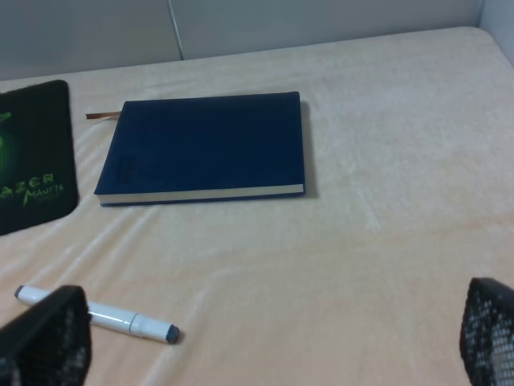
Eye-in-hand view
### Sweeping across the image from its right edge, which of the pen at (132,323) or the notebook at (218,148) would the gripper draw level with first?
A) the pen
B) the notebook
B)

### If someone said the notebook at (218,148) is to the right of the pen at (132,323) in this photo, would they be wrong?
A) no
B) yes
A)

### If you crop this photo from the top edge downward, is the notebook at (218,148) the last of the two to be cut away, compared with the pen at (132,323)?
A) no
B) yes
A)

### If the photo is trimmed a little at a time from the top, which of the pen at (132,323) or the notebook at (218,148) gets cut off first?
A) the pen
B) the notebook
B)

